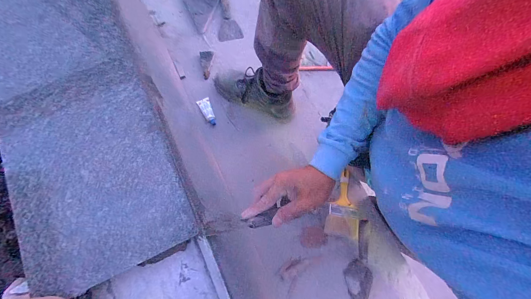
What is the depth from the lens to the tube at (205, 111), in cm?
83.9
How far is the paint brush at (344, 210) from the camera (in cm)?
73.9
